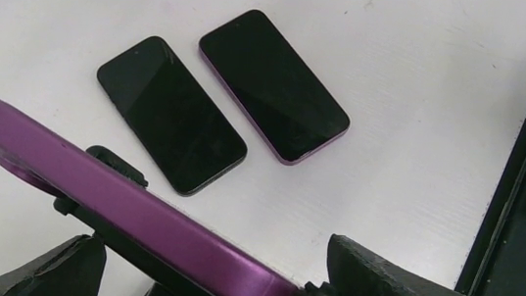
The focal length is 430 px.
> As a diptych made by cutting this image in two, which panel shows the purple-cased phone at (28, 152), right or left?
left
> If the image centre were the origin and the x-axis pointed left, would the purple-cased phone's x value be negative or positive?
positive
